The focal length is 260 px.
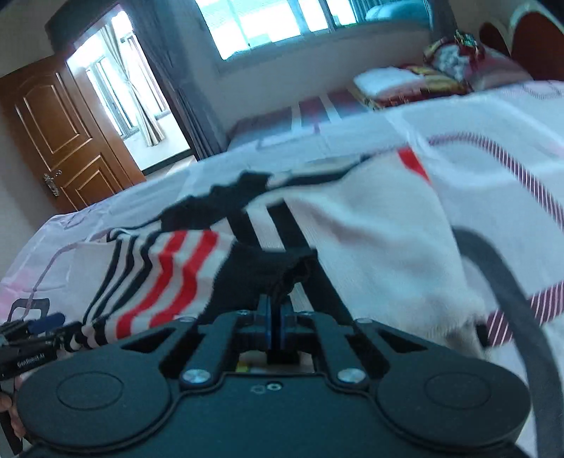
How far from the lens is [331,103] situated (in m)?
1.399

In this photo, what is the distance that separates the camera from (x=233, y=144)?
1.370 meters

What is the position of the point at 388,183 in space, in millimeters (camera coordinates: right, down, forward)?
(101, -52, 222)

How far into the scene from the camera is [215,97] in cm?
157.9

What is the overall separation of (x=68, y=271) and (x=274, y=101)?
1.653 meters

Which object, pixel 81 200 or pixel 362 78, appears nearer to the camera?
pixel 362 78

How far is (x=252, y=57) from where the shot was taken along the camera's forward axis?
1.427 m

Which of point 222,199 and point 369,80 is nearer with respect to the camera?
point 222,199

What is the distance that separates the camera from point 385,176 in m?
0.229

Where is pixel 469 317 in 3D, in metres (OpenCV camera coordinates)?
(0.109, 0.044, 0.116)

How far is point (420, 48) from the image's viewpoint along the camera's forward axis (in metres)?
1.256

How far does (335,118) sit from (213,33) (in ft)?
3.625

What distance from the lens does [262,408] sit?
0.048m

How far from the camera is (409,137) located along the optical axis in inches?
11.37

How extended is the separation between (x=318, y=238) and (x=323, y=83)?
5.605ft

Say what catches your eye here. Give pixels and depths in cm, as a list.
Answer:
- sweater [370,225]: 19.3 cm

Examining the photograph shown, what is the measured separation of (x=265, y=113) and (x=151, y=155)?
2.078 meters

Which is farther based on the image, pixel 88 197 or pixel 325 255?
pixel 88 197
